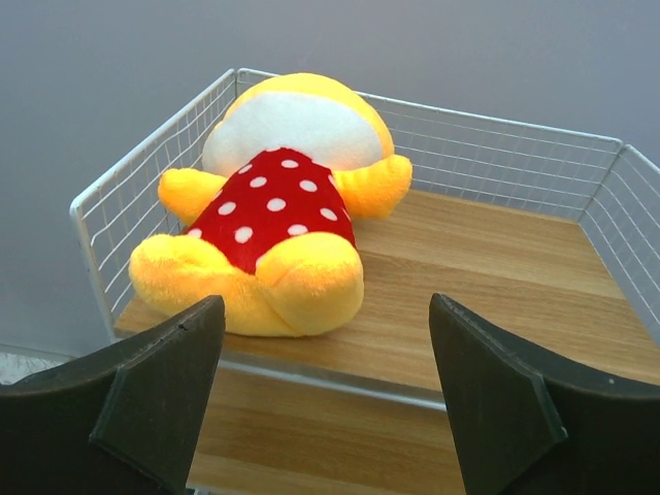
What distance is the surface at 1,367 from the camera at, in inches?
24

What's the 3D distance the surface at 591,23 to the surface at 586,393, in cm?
36

